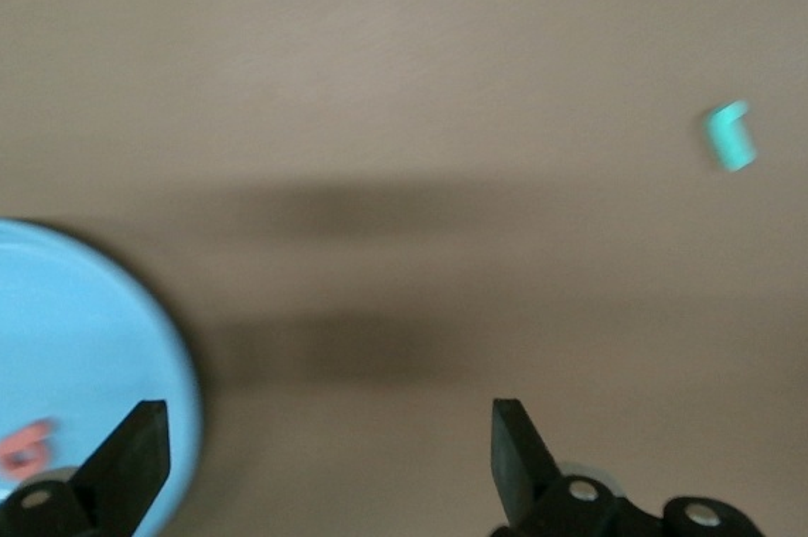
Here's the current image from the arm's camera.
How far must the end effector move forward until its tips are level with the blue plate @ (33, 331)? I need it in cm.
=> Approx. 11 cm.
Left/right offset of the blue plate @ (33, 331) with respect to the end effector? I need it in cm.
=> It's 16 cm to the left.
